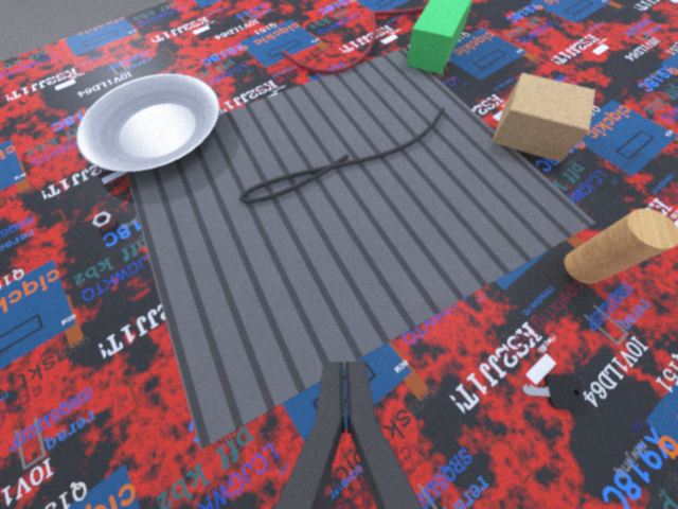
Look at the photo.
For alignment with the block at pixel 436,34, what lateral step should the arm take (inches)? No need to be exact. 5 inches to the right
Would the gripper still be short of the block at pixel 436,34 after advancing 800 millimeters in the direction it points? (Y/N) N
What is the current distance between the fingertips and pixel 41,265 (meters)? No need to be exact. 0.34 meters
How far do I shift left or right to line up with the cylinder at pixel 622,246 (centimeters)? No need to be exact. 21 centimeters to the right
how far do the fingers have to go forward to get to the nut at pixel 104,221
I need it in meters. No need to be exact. 0.20 meters
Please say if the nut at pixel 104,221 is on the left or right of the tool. left
